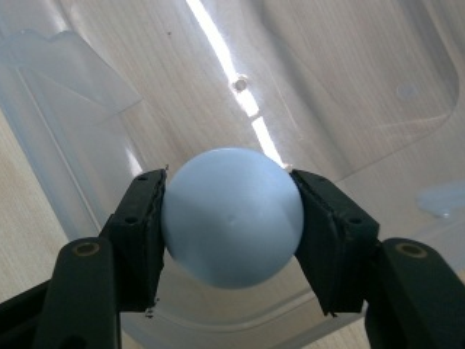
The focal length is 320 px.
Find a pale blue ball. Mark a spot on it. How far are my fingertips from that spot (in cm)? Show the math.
Where the fingertips would meet: at (225, 192), depth ≈ 11.2 cm
Pale blue ball: at (231, 215), depth ≈ 7.6 cm
Ahead = object depth - fingertip depth = 7.6 - 11.2 = -3.6 cm
Right of the fingertips ≈ -0.1 cm
Down from the fingertips ≈ 0.4 cm
Distance = sqrt(ahead^2 + right^2 + down^2) = sqrt((-3.6)^2 + (-0.1)^2 + 0.4^2) = 3.6 cm
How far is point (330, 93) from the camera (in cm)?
17.4
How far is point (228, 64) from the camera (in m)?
0.174
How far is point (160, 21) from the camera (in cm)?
17.4
